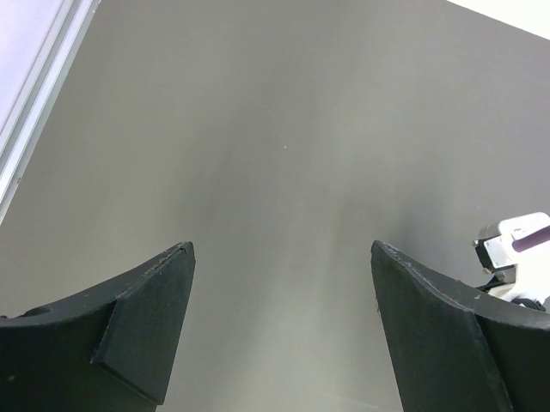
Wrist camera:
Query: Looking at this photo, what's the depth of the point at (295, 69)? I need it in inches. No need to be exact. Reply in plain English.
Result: The point at (295, 69) has a depth from the camera of 16 in.
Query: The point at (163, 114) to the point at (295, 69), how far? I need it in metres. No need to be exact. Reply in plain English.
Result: The vector from the point at (163, 114) to the point at (295, 69) has a length of 0.16 m.
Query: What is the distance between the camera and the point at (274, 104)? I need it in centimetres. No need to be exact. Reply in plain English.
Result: The point at (274, 104) has a depth from the camera of 39 cm.
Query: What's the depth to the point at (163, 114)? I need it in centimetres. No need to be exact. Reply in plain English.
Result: The distance between the lens and the point at (163, 114) is 37 cm.
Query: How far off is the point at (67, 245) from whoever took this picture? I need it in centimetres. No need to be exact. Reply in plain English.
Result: The z-distance from the camera to the point at (67, 245) is 33 cm.
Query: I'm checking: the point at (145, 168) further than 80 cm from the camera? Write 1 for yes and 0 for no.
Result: 0
